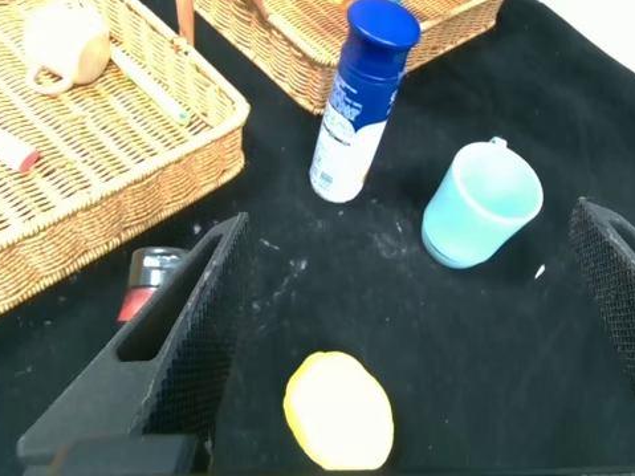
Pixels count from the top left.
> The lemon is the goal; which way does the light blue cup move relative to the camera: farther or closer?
closer
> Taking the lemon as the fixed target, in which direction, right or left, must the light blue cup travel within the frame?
left
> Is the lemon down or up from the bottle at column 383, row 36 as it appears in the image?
down
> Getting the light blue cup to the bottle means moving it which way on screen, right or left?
left
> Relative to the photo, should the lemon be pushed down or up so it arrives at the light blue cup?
up
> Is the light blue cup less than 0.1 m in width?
yes
